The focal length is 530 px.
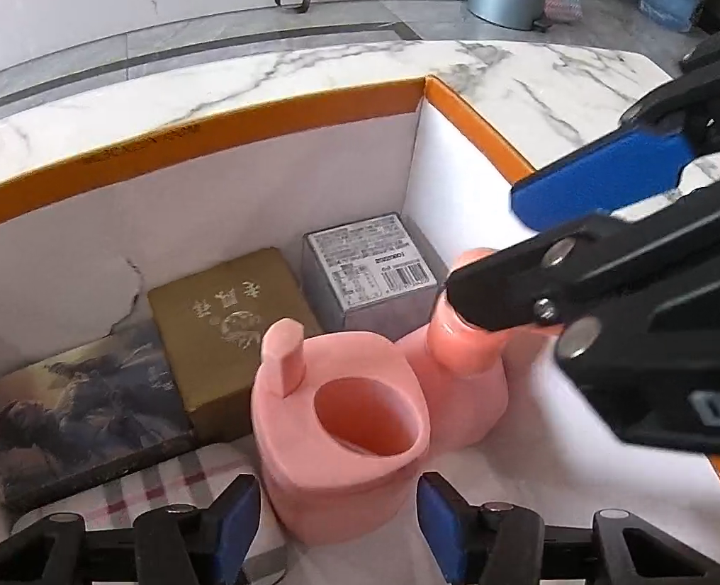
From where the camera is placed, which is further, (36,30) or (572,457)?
(36,30)

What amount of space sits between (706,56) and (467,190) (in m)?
0.101

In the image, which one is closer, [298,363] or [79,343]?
[298,363]

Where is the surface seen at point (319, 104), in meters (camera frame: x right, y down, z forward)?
(-0.014, -0.067, 0.179)

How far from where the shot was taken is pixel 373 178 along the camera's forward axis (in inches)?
8.54

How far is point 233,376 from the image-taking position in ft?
0.600

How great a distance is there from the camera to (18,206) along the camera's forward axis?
149 mm

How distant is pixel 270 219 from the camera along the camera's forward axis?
0.686 feet

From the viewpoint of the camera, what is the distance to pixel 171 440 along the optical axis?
0.182 metres

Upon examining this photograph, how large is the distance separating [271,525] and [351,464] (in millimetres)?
58

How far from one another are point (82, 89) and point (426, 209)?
1.224 m

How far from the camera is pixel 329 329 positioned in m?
0.219

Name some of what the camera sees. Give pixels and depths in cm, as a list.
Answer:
- white-lined orange cardboard box (154, 160): 16.6 cm

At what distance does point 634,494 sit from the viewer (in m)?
0.140

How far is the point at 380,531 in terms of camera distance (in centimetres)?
18.1

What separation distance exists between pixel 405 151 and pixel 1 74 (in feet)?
5.075

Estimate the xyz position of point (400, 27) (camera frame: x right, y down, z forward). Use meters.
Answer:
(0.117, -0.749, 1.357)

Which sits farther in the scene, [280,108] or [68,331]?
[68,331]
